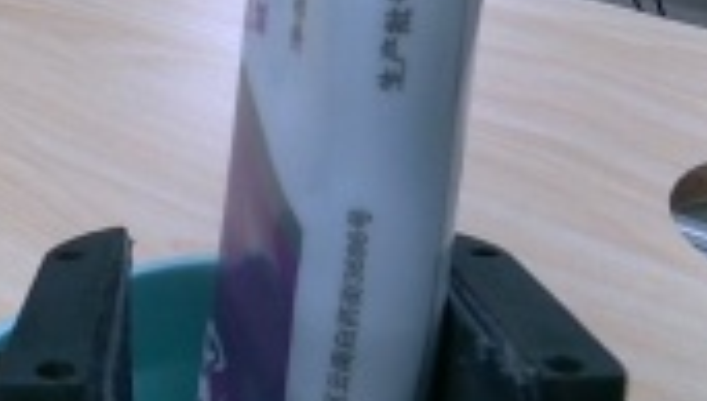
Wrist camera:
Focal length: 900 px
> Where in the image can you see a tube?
(349, 212)
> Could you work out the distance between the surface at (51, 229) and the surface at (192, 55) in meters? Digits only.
0.097
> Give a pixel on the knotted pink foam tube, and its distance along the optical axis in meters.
Not in this picture.
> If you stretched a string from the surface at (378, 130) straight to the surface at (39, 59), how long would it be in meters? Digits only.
0.295
